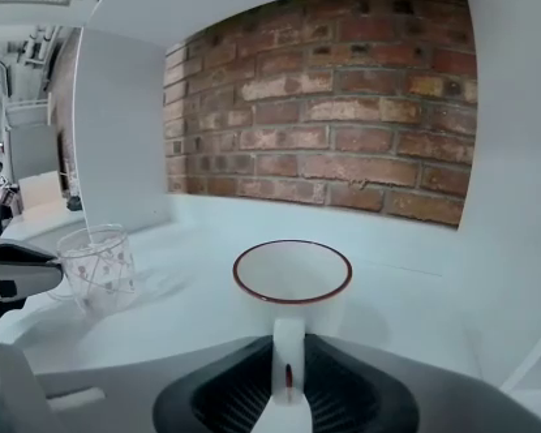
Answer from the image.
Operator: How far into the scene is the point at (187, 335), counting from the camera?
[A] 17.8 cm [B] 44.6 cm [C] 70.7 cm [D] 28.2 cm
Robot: [A]
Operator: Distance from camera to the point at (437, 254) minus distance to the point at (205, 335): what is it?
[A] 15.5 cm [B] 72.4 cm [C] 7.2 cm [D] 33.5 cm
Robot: [C]
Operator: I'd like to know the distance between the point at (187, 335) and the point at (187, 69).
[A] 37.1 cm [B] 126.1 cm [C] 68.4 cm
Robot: [C]
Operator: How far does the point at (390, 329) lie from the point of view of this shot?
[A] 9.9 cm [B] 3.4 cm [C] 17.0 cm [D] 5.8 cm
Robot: [C]
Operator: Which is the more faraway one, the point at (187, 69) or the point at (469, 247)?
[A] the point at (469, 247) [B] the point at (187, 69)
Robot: [B]
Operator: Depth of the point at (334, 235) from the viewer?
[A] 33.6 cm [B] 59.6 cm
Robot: [A]
